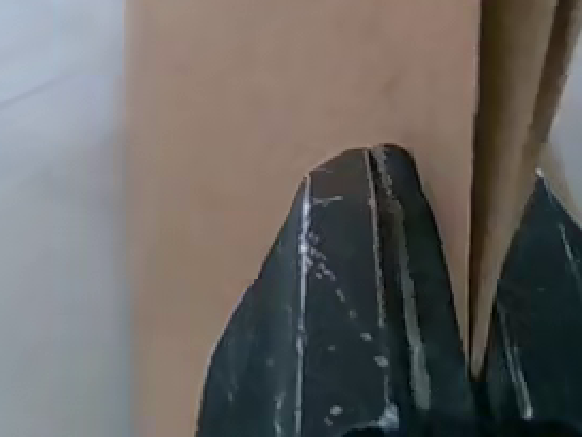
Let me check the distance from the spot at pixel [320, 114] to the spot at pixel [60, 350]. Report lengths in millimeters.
108 millimeters
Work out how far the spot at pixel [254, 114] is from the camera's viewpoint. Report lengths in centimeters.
12.7 centimeters
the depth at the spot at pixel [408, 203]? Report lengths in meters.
0.073 meters
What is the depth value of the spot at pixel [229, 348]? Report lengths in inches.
2.7 inches
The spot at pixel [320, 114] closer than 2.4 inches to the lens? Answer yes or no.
no
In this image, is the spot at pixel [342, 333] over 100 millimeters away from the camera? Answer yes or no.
no
